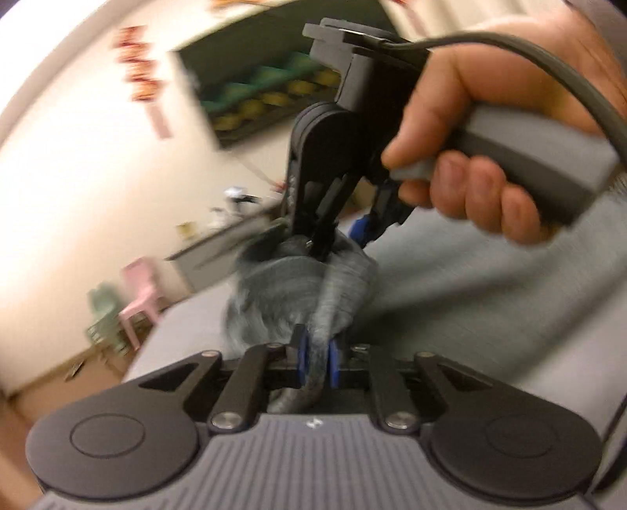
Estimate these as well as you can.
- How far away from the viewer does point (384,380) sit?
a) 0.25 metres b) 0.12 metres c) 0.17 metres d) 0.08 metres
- d
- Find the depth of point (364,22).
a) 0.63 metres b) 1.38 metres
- b
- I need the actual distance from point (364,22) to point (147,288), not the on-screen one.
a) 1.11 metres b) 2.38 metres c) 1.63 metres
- b
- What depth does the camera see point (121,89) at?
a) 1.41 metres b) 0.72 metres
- a
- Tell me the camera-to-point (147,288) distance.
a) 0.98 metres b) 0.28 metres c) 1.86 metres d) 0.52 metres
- c
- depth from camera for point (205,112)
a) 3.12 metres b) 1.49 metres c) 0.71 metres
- b
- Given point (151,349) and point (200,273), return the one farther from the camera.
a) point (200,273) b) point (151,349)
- a
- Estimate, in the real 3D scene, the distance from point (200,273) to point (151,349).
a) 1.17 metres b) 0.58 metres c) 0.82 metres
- a
